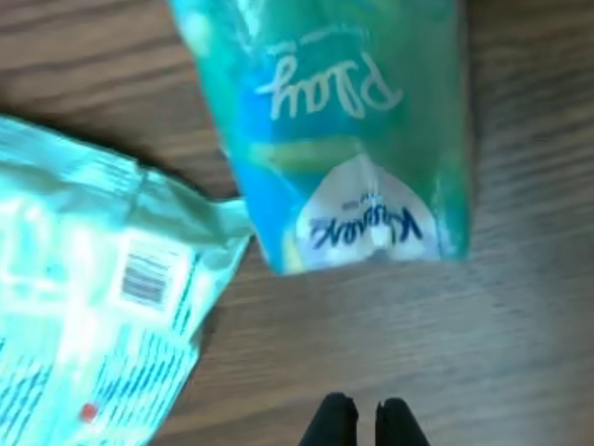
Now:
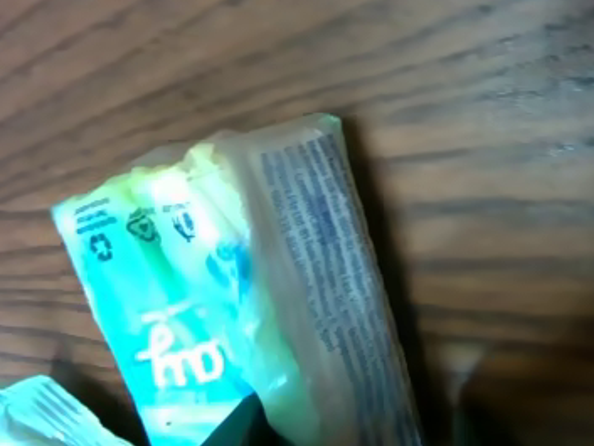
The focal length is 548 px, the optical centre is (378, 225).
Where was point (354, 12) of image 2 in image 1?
out of view
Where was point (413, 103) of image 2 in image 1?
out of view
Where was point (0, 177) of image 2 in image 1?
out of view
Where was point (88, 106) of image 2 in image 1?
out of view
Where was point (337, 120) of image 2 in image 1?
out of view
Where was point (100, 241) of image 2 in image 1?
moved
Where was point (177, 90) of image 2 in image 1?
out of view
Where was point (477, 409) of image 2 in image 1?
on the gripper
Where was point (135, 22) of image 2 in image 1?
out of view
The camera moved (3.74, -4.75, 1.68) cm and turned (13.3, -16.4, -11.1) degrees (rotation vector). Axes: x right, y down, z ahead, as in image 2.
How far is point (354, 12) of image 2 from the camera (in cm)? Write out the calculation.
Match in image 1: out of view, so can't triangulate
Depth ~ 8.4 cm
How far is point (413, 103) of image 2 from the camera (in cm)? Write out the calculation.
Match in image 1: out of view, so can't triangulate
Depth ~ 8.5 cm
